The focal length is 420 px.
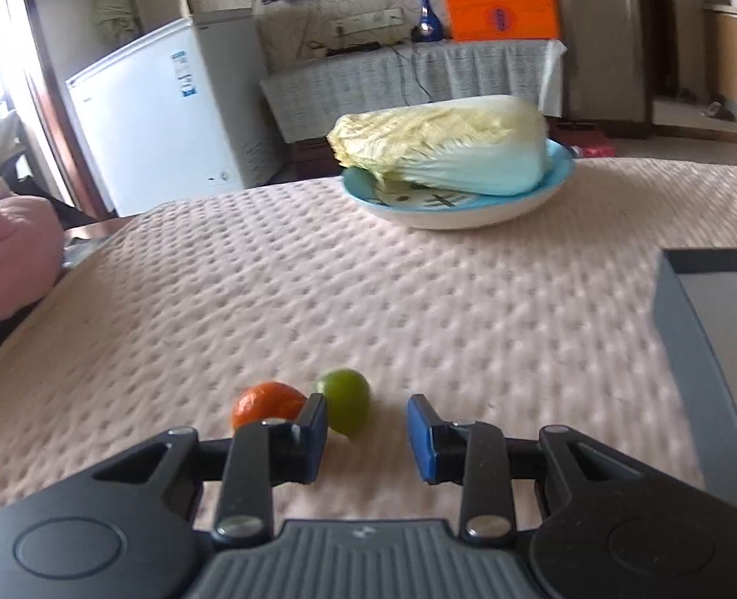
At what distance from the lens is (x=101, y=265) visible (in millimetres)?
422

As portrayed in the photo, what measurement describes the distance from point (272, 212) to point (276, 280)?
135mm

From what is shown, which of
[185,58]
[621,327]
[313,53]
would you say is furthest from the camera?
[313,53]

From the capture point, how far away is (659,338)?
0.620 feet

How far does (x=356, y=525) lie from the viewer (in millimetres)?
56

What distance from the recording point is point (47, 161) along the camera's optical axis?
170.6 centimetres

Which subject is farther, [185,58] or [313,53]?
[313,53]

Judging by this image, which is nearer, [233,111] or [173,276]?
[173,276]

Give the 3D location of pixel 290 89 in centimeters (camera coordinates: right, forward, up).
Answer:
(-32.6, 160.7, 87.9)

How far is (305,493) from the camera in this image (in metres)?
0.168

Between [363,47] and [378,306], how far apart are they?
1858 millimetres

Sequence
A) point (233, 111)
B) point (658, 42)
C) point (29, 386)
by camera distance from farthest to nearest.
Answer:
point (658, 42) > point (233, 111) > point (29, 386)

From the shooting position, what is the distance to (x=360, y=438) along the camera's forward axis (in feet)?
0.612

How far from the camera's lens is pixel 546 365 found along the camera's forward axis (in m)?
0.197

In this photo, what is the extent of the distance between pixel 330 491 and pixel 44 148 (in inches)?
96.13

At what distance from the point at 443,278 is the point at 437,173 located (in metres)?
0.107

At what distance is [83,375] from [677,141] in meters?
2.406

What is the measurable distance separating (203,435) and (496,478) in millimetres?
178

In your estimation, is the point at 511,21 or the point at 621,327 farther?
the point at 511,21

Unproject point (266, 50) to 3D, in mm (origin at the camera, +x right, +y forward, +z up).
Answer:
(-522, 1864, 1278)

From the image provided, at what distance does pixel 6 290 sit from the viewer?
31.3cm

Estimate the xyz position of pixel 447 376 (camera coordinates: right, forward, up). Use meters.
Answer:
(0.039, 0.206, -0.038)

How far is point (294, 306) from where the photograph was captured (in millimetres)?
280
